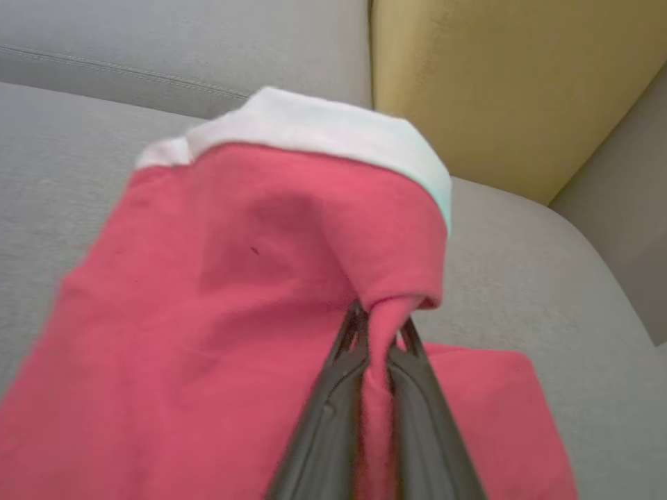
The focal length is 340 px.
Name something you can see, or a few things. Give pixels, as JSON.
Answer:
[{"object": "white elastic waistband", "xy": [315, 128]}]

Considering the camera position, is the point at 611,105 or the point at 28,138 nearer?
the point at 28,138

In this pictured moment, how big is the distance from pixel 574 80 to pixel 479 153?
13.6 cm

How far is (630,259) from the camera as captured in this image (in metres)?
0.365

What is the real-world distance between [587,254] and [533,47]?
248mm

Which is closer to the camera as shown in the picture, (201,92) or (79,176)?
(79,176)

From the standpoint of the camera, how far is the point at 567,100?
0.396 m

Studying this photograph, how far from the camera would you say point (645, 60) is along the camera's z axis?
35.8 cm

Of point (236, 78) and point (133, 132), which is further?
point (236, 78)

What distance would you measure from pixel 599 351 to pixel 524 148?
28.9 cm

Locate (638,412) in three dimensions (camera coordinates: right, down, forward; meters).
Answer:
(0.237, 0.127, 0.241)

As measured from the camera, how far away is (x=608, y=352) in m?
0.276

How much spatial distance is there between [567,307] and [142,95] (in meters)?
0.559

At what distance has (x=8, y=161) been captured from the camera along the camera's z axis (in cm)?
27.9

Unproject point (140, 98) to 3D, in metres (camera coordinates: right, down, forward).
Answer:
(-0.251, -0.198, 0.475)

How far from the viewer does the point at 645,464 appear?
213 mm

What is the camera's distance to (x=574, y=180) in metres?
0.476

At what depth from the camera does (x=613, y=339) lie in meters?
0.289
